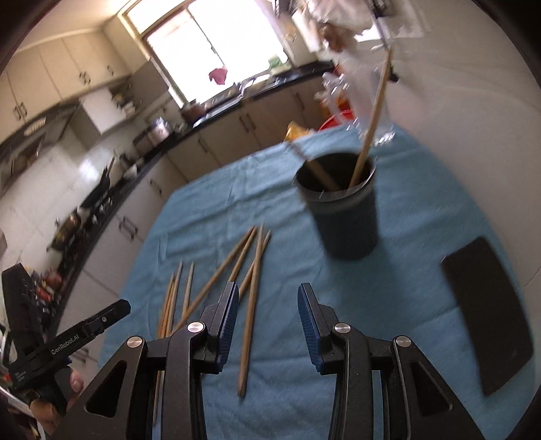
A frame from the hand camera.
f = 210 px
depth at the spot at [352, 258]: 21.7 cm
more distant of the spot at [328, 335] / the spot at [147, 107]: the spot at [147, 107]
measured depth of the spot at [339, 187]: 21.6 cm
